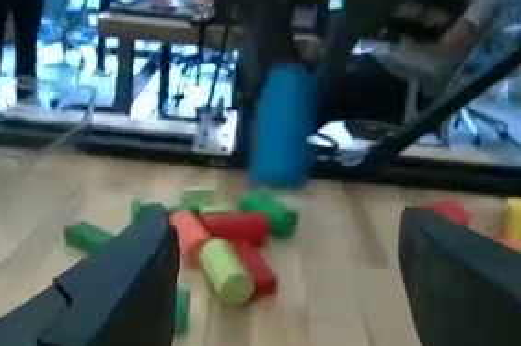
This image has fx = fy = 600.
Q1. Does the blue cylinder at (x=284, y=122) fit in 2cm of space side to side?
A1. No

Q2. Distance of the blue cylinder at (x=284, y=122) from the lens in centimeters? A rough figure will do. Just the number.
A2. 31

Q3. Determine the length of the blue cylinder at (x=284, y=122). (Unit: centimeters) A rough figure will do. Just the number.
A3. 7

